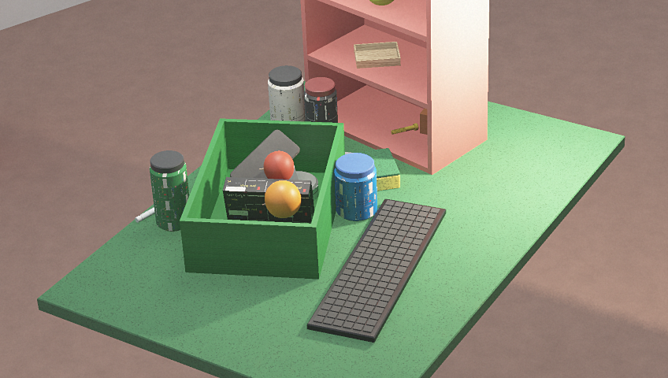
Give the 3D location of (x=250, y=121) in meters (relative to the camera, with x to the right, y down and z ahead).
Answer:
(-0.172, -0.139, 3.255)

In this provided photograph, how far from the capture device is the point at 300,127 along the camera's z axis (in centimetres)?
324.2

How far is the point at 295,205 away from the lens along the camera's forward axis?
3.01m

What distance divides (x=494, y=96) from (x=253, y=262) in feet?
8.18

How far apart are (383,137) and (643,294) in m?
1.31

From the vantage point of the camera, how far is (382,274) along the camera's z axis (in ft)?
9.72

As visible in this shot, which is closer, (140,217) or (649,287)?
(140,217)

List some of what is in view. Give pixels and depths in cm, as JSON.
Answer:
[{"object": "jar", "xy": [355, 187], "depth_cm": 309.4}, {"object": "tray", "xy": [376, 54], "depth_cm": 337.6}]

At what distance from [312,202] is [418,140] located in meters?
0.37

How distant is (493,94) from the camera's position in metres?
5.35

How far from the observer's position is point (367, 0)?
128.27 inches

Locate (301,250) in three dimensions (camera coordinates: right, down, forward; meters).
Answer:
(-0.061, 0.115, 2.954)

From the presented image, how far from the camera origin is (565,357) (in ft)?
13.65

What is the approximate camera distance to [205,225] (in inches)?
116.31

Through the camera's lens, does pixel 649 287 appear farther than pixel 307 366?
Yes

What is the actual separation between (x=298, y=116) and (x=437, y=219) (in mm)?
455

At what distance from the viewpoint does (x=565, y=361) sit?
4.14 metres

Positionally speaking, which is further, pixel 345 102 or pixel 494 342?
pixel 494 342
